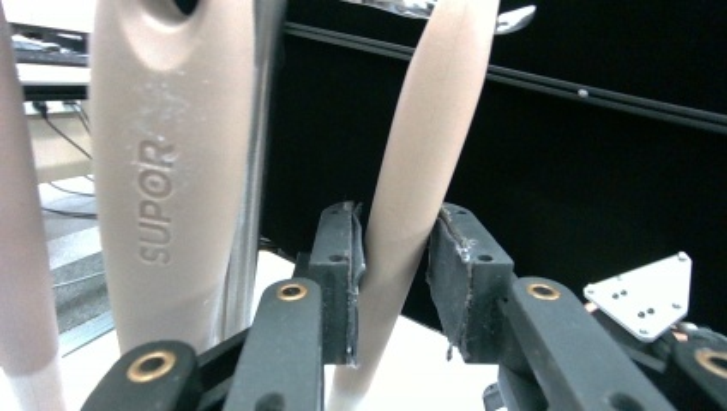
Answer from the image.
Calculate the distance from the spot at pixel (x=345, y=47) to the spot at pixel (x=405, y=64). I need it in centimeters. -> 20.7cm
Tell which is farther away: the spot at pixel (x=707, y=172) or the spot at pixel (x=81, y=47). -> The spot at pixel (x=81, y=47)
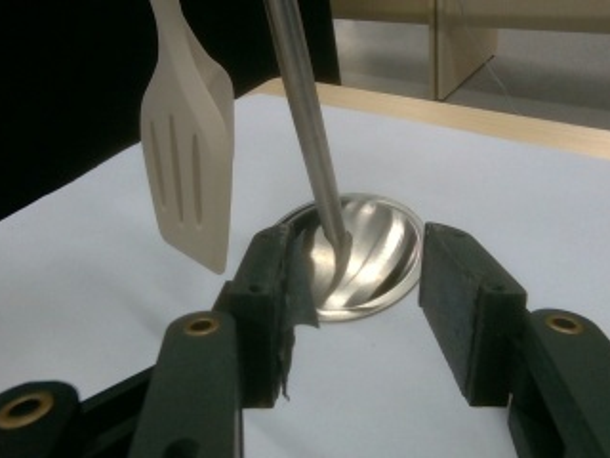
Calculate the distance from the steel stand pole near (x=304, y=123) to the spot at pixel (x=384, y=130). I need it in centimeters. -> 24.2cm
Tell which is farther away: the spot at pixel (x=586, y=304) or the spot at pixel (x=384, y=130). -> The spot at pixel (x=384, y=130)
